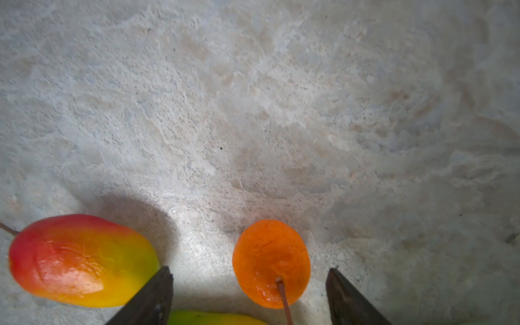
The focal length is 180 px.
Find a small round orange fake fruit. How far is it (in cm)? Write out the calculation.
Location: (269, 254)
Endpoints: (237, 278), (307, 250)
Apparent size = √((307 - 237)² + (278 - 250)²) = 75 px
True size ≈ 4.6 cm
Distance = focal length · true size / apparent size = 180 · 4.6 / 75 = 11.0 cm
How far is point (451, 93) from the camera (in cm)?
12.3
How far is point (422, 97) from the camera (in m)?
0.12
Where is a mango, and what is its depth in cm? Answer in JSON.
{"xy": [82, 261], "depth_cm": 10.9}
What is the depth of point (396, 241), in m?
0.13
